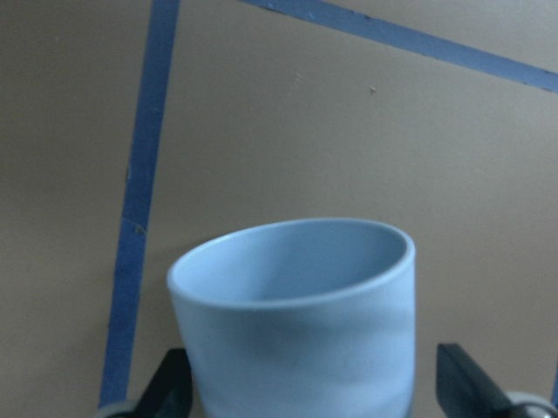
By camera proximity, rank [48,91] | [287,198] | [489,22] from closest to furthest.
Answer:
[48,91]
[287,198]
[489,22]

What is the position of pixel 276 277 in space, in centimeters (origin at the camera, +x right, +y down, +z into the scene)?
(-0.1, 2.8, 17.0)

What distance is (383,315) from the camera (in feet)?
0.47

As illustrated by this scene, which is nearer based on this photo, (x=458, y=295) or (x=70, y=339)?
(x=70, y=339)

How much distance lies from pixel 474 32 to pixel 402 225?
0.329 feet

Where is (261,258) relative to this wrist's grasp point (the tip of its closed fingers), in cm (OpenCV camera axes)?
(-2.0, -3.8, 0.8)

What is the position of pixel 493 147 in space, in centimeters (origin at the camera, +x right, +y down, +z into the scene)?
(10.8, -3.2, 20.4)

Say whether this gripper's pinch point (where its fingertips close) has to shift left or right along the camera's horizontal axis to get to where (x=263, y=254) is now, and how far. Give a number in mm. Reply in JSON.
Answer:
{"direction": "left", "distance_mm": 19}

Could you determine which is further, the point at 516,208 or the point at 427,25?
the point at 516,208

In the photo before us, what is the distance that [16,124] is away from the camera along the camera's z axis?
14.1 centimetres

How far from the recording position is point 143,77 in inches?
5.99

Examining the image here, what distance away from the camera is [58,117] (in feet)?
0.47

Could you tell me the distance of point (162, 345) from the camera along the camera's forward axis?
0.16 meters

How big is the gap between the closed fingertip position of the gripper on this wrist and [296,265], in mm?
37

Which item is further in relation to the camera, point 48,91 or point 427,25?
point 427,25

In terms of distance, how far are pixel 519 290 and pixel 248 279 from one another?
0.15 metres

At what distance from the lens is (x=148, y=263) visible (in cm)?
15.9

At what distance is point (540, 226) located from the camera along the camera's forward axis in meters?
0.22

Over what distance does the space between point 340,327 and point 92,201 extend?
100 millimetres

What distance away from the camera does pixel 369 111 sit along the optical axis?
182 mm

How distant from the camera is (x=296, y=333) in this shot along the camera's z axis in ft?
0.40

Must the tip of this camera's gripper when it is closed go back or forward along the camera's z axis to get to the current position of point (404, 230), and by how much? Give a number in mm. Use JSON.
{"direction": "forward", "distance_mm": 32}

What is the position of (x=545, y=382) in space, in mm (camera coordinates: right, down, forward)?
(151, 98, 229)

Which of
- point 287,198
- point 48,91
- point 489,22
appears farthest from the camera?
point 489,22

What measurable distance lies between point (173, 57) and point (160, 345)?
0.373ft

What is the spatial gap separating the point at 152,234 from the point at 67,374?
0.06 metres

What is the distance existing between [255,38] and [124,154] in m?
0.07
